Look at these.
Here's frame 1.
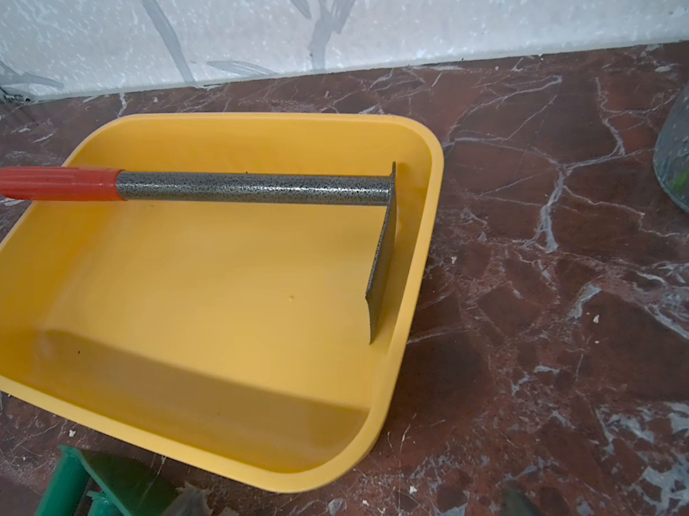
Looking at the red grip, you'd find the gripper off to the right in this shot.
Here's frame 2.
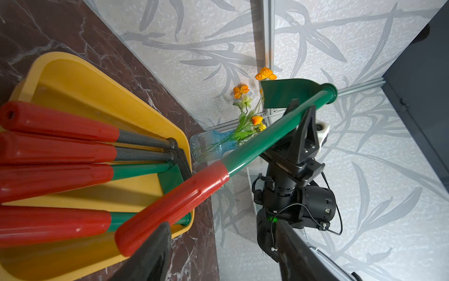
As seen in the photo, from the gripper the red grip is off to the left.
